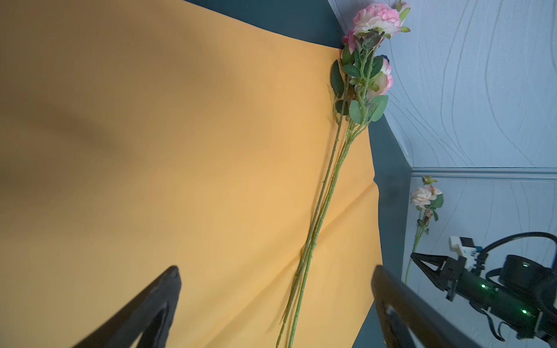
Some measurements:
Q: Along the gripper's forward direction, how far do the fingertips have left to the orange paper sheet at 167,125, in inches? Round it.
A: 4 inches
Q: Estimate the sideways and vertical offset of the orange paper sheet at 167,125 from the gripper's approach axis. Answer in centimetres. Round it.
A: Left: 9 centimetres, up: 4 centimetres
